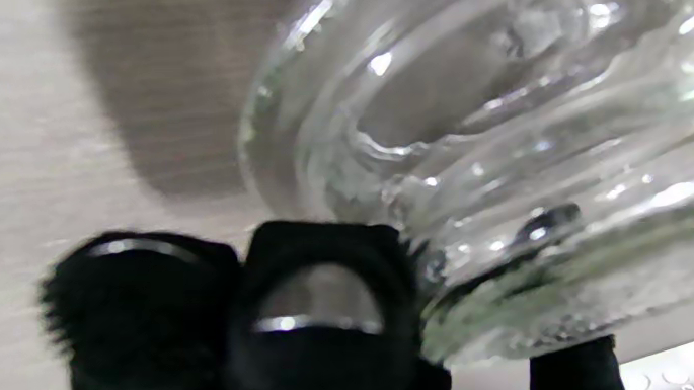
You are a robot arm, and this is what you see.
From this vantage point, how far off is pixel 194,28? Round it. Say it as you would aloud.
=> eight centimetres
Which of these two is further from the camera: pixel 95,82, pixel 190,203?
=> pixel 190,203
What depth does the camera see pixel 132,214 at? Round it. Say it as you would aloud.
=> eleven centimetres
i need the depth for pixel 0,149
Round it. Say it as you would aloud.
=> nine centimetres
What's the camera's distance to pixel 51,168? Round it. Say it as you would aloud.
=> ten centimetres
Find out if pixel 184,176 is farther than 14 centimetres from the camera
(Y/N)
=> N
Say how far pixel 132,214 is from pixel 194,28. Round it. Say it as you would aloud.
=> five centimetres
